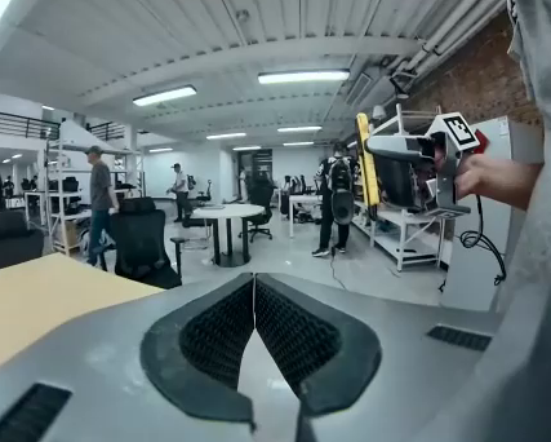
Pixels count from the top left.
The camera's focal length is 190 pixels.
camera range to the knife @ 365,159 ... 0.24 metres
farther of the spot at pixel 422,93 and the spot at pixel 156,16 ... the spot at pixel 422,93
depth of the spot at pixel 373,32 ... 1.48 metres
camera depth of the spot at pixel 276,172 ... 5.10 metres
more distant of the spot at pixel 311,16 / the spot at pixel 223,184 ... the spot at pixel 223,184
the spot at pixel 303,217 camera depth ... 4.87 metres
